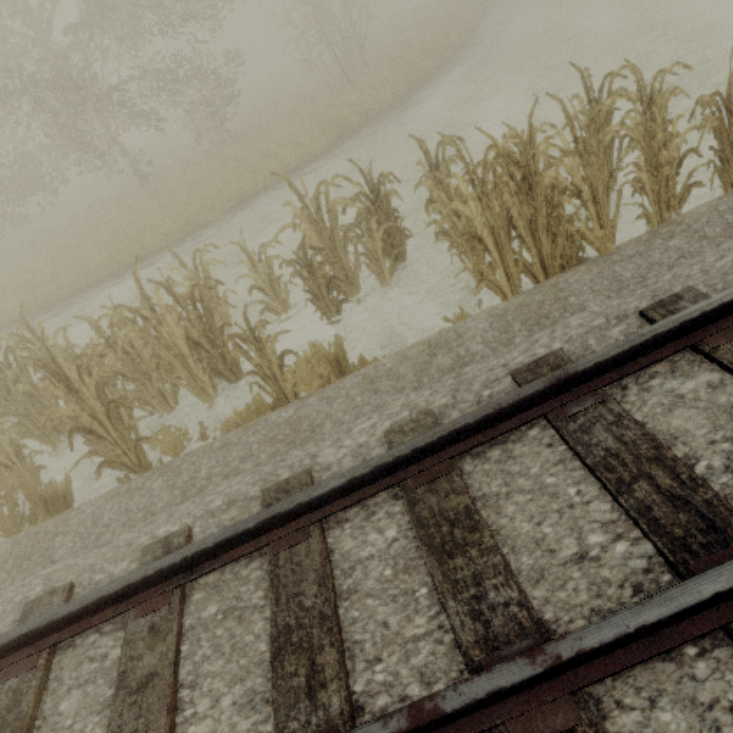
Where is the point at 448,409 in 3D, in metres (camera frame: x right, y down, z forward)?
(0.59, 0.32, 4.02)

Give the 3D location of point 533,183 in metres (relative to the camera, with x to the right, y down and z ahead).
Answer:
(1.63, -1.77, 5.52)

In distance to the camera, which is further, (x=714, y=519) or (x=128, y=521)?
(x=128, y=521)

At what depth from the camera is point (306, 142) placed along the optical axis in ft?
56.1

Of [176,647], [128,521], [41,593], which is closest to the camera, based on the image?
[176,647]

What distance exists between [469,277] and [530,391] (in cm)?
432

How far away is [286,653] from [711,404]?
2.69 m

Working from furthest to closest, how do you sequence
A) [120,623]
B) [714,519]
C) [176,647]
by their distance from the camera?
[120,623] > [176,647] > [714,519]

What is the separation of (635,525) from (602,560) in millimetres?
252

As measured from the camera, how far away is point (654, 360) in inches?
136

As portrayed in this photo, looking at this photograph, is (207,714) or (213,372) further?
(213,372)

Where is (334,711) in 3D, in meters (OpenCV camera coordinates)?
(-0.15, 1.60, 2.54)

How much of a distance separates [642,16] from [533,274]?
12898mm

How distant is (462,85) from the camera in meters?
16.8

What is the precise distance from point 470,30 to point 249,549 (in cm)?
2670

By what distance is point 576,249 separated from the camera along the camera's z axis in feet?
19.2

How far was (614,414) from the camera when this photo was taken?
3269mm

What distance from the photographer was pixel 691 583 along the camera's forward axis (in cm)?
218

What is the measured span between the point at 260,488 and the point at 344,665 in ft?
5.61

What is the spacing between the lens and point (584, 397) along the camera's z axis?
11.4 ft

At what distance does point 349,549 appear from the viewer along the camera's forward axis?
3350mm

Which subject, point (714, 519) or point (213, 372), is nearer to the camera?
point (714, 519)

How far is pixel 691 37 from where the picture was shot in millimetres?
11715
